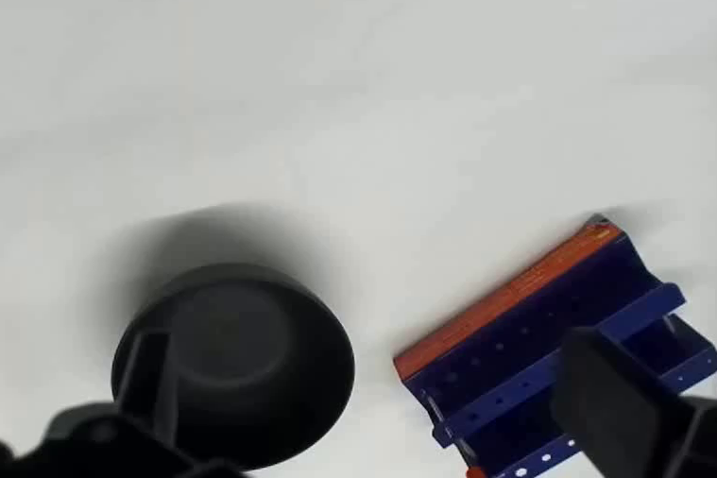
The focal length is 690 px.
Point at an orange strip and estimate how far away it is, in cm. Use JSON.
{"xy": [600, 231], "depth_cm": 50.3}
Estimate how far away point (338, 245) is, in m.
0.510
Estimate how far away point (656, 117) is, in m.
0.473
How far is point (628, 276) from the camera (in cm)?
49.7
